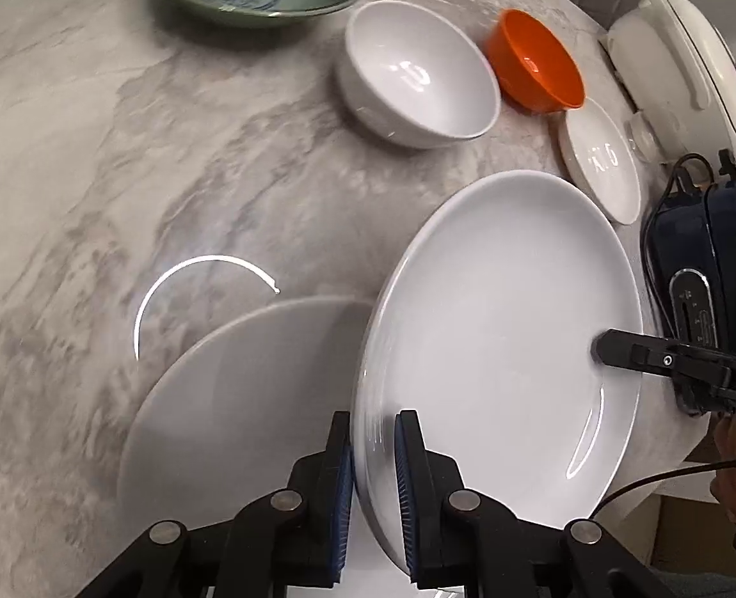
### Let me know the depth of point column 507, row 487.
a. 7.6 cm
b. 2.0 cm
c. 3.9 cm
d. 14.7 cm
d. 14.7 cm

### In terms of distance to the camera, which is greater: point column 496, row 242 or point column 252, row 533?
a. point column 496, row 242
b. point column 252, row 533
a. point column 496, row 242

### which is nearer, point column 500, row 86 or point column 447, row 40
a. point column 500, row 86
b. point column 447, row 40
b. point column 447, row 40

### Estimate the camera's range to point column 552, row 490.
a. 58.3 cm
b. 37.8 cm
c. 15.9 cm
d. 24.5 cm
c. 15.9 cm

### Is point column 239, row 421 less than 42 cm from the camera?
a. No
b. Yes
b. Yes

